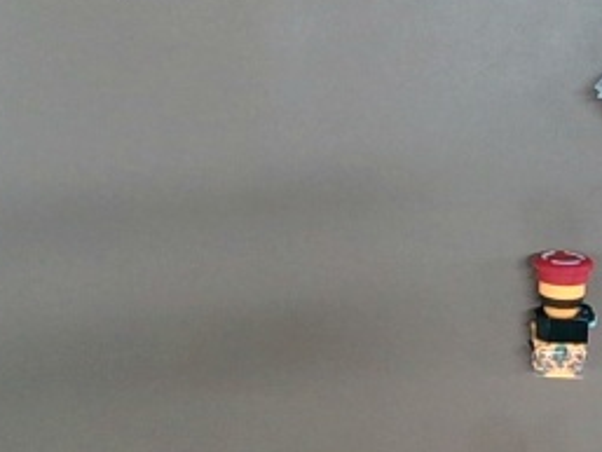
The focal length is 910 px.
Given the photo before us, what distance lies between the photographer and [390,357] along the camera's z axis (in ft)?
1.989

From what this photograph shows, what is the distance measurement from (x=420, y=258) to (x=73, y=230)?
22.9cm

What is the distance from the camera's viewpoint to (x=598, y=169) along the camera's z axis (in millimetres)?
567

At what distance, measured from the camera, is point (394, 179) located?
23.11 inches

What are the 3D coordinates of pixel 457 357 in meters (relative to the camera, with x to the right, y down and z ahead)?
(0.106, 0.087, 0.600)

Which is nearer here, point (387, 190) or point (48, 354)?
point (387, 190)

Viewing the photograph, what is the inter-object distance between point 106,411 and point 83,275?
0.095 m

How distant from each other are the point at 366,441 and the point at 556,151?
0.233m

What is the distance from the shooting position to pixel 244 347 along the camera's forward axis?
2.031 feet

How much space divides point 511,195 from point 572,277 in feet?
0.220

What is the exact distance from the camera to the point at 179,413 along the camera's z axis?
63.3 cm

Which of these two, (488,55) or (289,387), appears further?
(289,387)

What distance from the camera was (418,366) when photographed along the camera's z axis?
0.605m

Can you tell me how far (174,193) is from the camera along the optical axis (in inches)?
23.97

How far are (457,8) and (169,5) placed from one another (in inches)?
7.24

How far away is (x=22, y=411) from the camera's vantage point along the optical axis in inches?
25.51

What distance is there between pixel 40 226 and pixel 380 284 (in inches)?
8.96

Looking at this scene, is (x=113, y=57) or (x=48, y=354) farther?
(x=48, y=354)

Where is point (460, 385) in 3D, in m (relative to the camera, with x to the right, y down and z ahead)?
(0.108, 0.107, 0.603)

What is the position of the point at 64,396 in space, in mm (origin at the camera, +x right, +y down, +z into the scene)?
(-157, 115, 642)

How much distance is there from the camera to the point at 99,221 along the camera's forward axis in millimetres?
619
